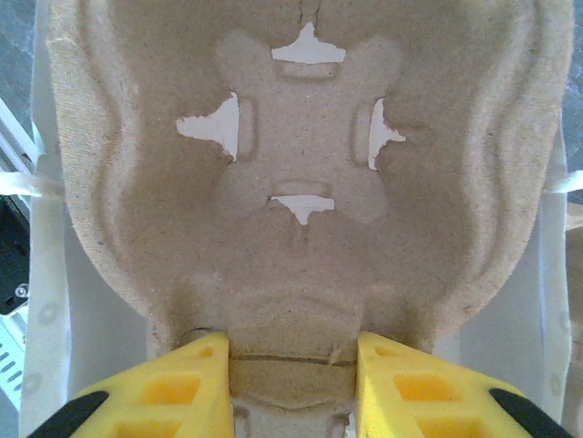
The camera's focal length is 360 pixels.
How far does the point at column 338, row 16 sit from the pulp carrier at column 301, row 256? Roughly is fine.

3 inches

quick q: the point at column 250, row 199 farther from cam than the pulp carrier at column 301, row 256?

yes

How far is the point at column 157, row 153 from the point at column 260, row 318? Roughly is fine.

2 inches

